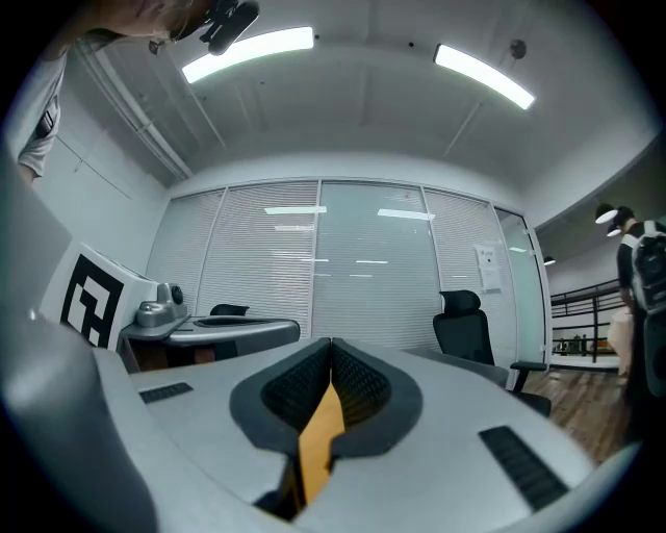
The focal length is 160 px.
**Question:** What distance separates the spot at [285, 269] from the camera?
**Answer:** ~1.241 m

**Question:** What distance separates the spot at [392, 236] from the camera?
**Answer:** ~1.332 m

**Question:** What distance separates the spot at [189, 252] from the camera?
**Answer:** ~1.287 m

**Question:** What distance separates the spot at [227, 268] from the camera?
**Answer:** ~1.243 m

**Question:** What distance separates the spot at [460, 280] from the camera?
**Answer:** ~1.201 m

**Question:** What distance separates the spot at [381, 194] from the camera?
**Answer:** ~1.475 m

